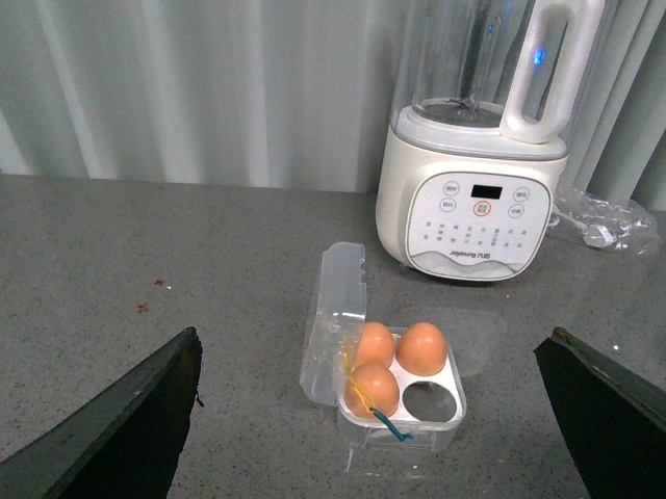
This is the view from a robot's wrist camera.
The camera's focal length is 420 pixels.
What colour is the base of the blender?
The base of the blender is white.

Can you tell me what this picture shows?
A white countertop blender with a clear jug stands on a dark grey table near a small clear plastic container of eggs, with a pale curtain behind and dark gripper fingers at the lower edges.

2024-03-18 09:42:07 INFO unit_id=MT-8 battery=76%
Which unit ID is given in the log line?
The unit ID in the log line is MT-8.

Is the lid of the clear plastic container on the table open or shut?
The lid is open.

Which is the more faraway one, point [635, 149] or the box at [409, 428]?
For point [635, 149] versus the box at [409, 428], the deeper object is point [635, 149].

